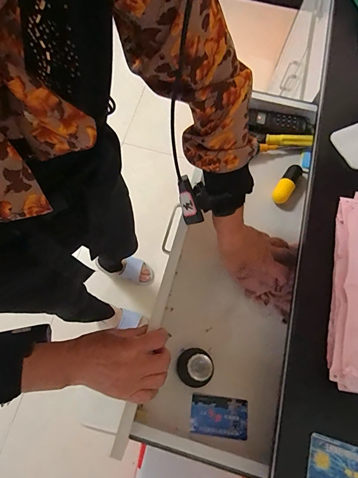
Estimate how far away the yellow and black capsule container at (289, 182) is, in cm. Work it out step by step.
Edges: (299, 165), (275, 204)
Actual size ~ 8.8 cm
Size in the image = sqrt((299 - 275)**2 + (204 - 165)**2) = 46 px
Focal length ~ 310 px
Depth = focal length * actual size / size in the image = 310 * 8.8 / 46 = 59.3 cm
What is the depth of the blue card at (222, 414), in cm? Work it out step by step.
Edges: (190, 417), (248, 417)
Actual size ~ 8.7 cm
Size in the image = 248 - 190 = 58 px
Depth = focal length * actual size / size in the image = 310 * 8.7 / 58 = 46.5 cm
